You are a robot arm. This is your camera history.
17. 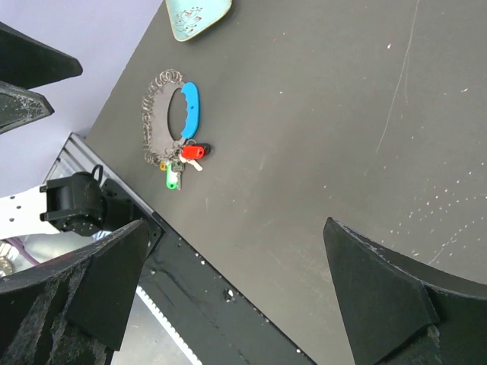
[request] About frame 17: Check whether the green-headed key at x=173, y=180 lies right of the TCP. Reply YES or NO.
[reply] NO
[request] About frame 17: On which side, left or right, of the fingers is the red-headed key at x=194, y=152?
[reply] left
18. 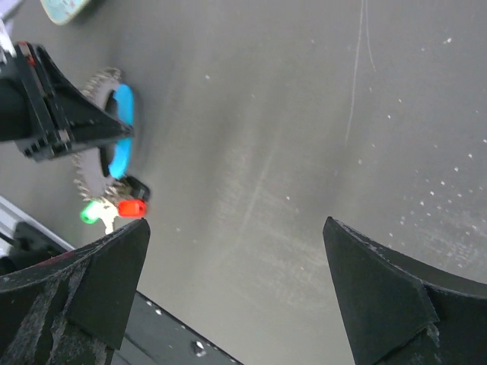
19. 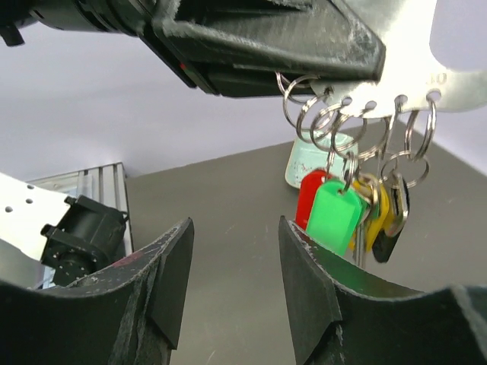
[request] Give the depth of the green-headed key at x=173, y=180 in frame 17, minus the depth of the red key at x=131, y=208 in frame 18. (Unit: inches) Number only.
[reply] 6.0
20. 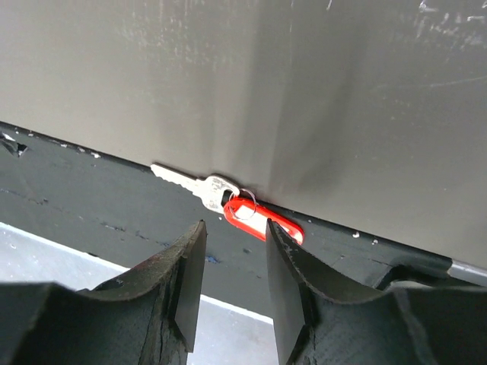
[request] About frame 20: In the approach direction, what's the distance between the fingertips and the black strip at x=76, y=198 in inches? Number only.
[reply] 1.8
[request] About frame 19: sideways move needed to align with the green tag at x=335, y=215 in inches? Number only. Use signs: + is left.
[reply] -1.7
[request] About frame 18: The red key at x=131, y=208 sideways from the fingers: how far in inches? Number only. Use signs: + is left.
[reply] 5.4
